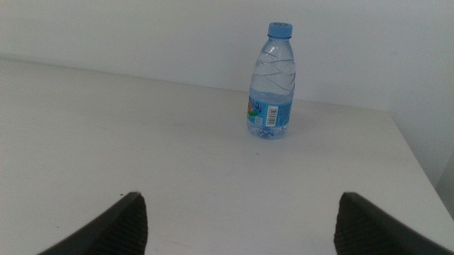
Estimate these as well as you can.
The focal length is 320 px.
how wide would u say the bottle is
6.2cm.

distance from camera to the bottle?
45.5cm.

